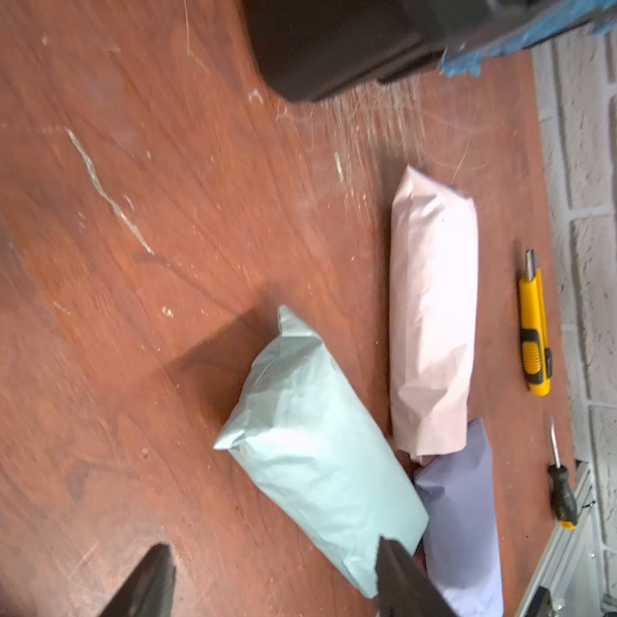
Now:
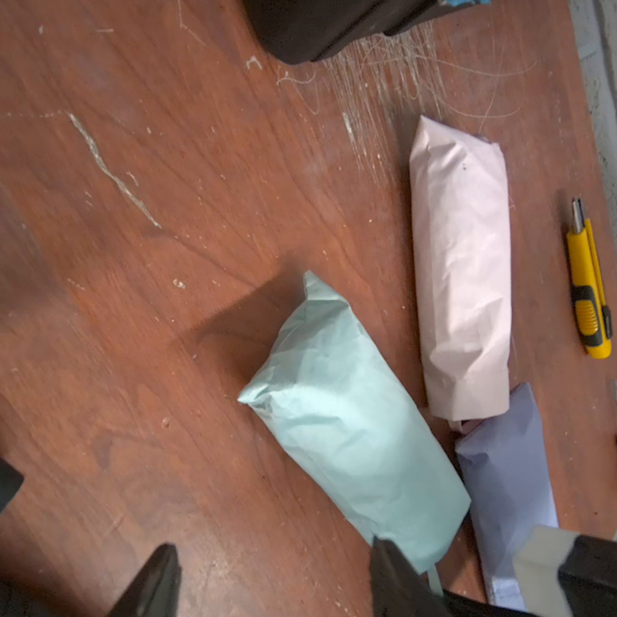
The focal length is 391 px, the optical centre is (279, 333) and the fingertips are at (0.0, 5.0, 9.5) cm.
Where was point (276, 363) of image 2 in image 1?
[252, 405]
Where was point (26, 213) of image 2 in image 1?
[14, 231]
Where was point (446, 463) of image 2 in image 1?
[408, 495]
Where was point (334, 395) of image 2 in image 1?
[308, 435]
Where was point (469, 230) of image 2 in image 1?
[442, 278]
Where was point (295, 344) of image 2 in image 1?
[271, 384]
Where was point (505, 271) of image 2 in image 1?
[471, 318]
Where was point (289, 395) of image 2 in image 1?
[265, 439]
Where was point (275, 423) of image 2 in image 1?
[250, 463]
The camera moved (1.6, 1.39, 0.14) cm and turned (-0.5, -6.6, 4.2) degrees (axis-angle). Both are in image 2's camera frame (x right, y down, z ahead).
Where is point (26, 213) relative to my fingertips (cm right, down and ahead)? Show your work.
In image 1: (14, 231)
Lens distortion: small
With the camera's turn undone = (14, 231) rotated by (0.5, 6.6, -4.2) degrees = (69, 251)
Parallax in x = 69 - 26 = 43 px
Pixels from centre = 69 - 279 = -210 px
Depth = (focal length × move right - pixels from centre × move ahead) / parallax = (391 × 1.6 - (-210) × 0.14) / 43 = (625.6 - (-29.4)) / 43 = 655 / 43 = 15.2 cm
Right of the camera ≈ -9.9 cm
Down from the camera ≈ -4.4 cm
From the fingertips = (right, down, depth) - fingertips = (-9.9, -4.4, 15.2) - (0.0, 5.0, 9.5) = (-9.9, -9.4, 5.7) cm
If I closed now, would that point be between the fingertips? no
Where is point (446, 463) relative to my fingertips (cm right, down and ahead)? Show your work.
In image 1: (408, 495)
Lens distortion: small
With the camera's turn undone = (408, 495) rotated by (0.5, 6.6, -4.2) degrees = (472, 487)
Parallax in x = 472 - 446 = 26 px
Pixels from centre = 472 - 279 = 193 px
Depth = (focal length × move right - pixels from centre × move ahead) / parallax = (391 × 1.6 - 193 × 0.14) / 26 = (625.6 - 27.02) / 26 = 598.58 / 26 = 23.0 cm
Right of the camera ≈ 9.9 cm
Down from the camera ≈ 7.2 cm
From the fingertips = (right, down, depth) - fingertips = (9.9, 7.2, 23.0) - (0.0, 5.0, 9.5) = (9.9, 2.2, 13.5) cm
If I closed now, would that point be between the fingertips? no
